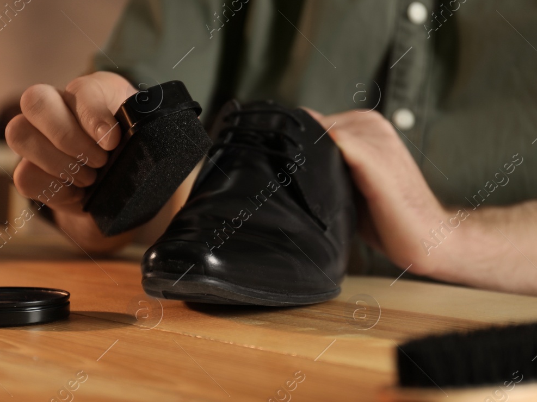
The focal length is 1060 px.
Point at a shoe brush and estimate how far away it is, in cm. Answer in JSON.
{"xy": [147, 157], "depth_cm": 62.7}
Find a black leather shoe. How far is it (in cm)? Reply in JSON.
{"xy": [259, 216], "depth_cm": 65.6}
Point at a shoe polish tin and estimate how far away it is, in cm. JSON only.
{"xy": [0, 306], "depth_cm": 58.2}
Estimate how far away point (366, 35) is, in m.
0.95
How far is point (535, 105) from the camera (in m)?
0.90
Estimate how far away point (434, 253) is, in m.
0.76
